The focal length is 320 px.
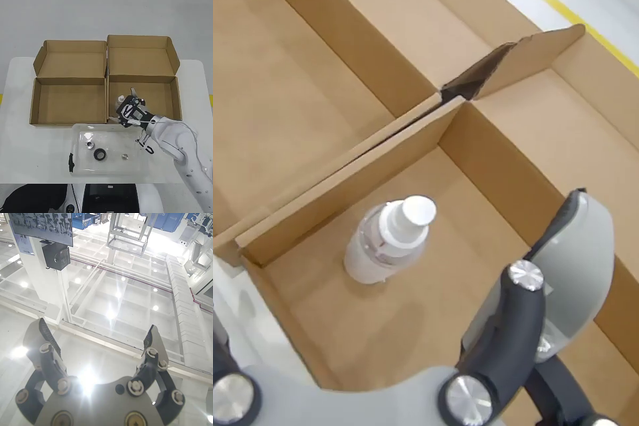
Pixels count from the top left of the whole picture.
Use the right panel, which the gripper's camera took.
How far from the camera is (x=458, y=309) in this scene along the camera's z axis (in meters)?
0.28

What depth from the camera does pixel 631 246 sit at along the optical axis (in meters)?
0.28

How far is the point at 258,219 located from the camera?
186 millimetres

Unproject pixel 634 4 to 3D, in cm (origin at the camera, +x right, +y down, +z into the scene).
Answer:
(109.6, -108.4, 169.0)

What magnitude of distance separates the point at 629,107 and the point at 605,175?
138 mm

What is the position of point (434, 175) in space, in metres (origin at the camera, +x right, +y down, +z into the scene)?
(0.006, -0.035, 0.307)

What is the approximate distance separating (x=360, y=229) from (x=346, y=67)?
213 millimetres

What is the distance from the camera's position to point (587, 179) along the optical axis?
11.52 inches

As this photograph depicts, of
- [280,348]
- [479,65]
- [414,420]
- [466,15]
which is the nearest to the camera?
[414,420]

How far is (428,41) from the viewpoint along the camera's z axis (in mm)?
295

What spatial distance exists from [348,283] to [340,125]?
0.486 feet

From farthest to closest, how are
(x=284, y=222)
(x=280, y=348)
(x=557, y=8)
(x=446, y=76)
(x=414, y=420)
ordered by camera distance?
(x=557, y=8)
(x=446, y=76)
(x=280, y=348)
(x=284, y=222)
(x=414, y=420)

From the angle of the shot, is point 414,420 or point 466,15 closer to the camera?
point 414,420

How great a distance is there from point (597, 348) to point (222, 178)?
35.6cm

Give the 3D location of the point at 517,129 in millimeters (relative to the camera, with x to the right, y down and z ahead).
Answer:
(75, -69, 276)

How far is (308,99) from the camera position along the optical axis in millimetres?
290

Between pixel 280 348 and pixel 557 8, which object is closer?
pixel 280 348

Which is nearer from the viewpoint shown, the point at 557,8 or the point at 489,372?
the point at 489,372

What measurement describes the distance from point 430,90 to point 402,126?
1.94 inches

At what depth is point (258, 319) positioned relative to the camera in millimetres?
230

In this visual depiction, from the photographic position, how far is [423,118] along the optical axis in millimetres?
245

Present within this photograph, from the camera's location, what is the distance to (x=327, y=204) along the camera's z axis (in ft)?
0.75

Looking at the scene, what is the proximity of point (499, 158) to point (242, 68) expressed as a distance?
263 mm
